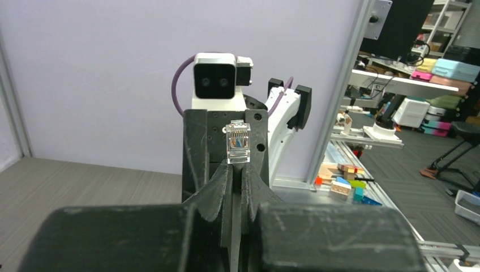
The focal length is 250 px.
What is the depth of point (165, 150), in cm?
85.0
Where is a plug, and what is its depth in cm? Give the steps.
Pixel: (238, 141)
Opposite edges: (226, 142), (249, 142)
Size in the image = 249 - 226 = 23 px
True size ~ 1.2 cm
Distance = focal length * true size / size in the image = 250 * 1.2 / 23 = 13.0 cm
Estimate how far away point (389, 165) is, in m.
2.95
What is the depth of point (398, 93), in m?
0.93
